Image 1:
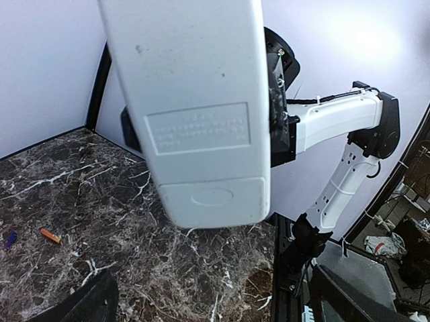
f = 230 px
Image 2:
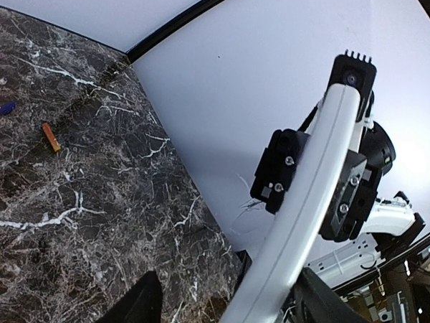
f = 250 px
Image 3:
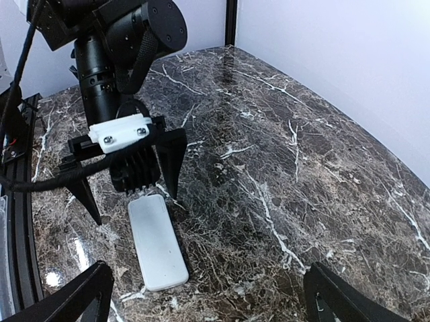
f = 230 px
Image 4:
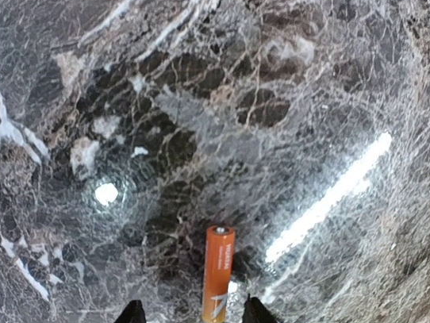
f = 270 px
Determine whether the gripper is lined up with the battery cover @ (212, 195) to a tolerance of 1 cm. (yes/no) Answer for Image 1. No.
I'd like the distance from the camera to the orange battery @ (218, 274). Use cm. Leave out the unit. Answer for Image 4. 9.9
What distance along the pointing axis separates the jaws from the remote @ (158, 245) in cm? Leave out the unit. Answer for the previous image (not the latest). 13.7
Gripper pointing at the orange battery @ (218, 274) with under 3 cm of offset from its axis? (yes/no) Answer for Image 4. Yes.
